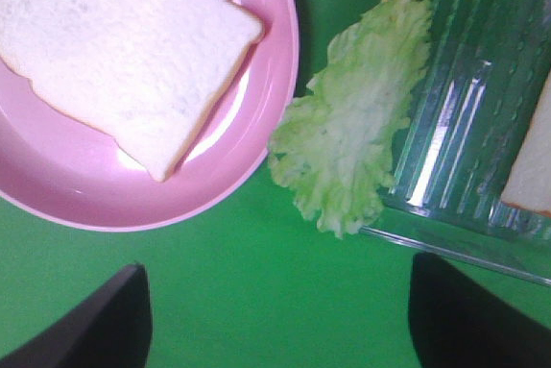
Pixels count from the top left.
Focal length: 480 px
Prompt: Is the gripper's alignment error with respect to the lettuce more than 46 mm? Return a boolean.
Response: false

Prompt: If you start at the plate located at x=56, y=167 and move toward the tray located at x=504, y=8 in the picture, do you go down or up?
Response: up

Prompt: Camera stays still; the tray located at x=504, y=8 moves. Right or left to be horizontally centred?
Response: left

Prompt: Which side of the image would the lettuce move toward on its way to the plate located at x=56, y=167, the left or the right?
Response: left

